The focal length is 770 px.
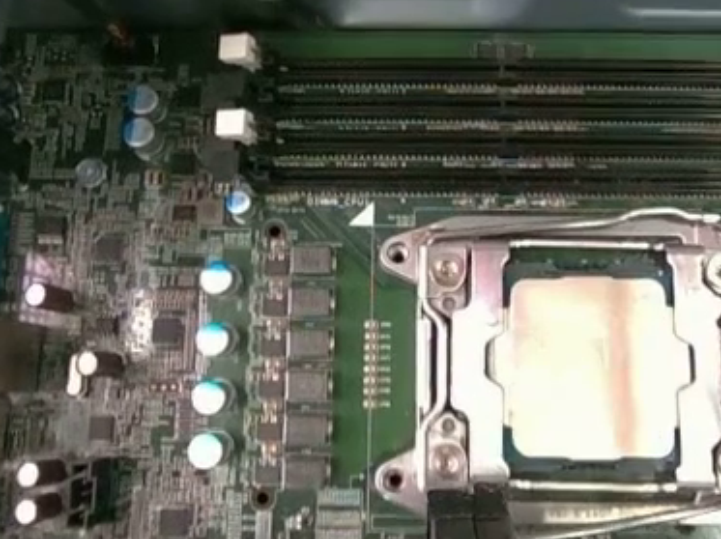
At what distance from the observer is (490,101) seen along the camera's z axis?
19.8cm

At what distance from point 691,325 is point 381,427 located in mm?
80

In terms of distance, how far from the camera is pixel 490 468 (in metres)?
0.18

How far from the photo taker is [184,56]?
0.691 feet

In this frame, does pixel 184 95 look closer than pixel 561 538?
No

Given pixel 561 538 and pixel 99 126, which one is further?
pixel 99 126

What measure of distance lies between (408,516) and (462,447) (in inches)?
0.84

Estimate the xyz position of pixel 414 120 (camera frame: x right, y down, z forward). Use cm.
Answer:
(1.4, -4.0, 20.2)

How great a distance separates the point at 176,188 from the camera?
0.20 m

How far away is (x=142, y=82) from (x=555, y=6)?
0.370 feet

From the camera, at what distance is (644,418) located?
0.18 metres

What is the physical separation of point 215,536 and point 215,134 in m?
0.10

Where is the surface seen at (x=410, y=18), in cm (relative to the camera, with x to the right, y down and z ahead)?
(1.4, -6.9, 20.6)

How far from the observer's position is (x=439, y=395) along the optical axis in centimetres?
18.7

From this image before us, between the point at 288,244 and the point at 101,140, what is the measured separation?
2.30 inches

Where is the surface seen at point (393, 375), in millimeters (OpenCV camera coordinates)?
(8, 26, 193)

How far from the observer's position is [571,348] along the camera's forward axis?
7.21 inches

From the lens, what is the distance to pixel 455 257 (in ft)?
0.62

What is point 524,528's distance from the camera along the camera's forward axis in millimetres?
185

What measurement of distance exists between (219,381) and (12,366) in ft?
0.16
